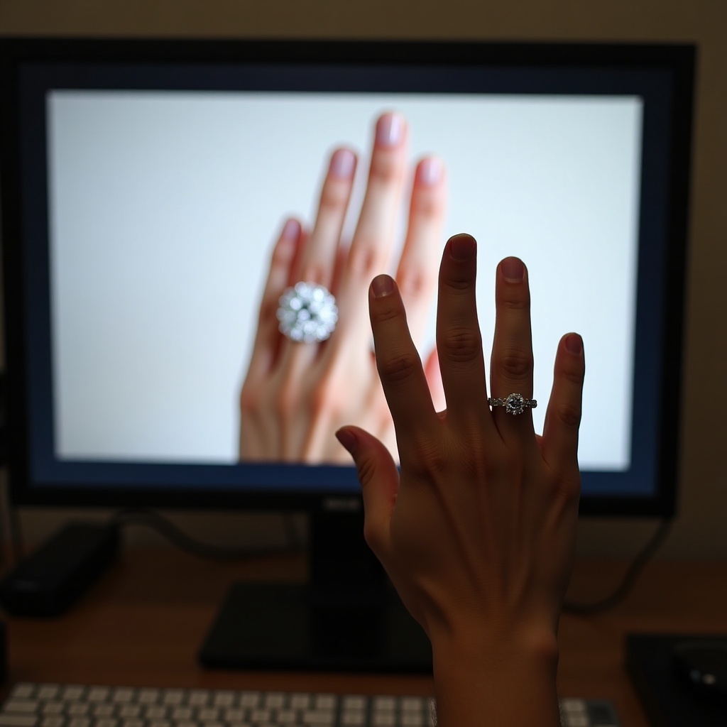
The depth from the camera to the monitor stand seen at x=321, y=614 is 102 centimeters.
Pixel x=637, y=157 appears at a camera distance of 96 centimeters.
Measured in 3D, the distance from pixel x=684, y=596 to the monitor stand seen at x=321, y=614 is 35 centimeters.
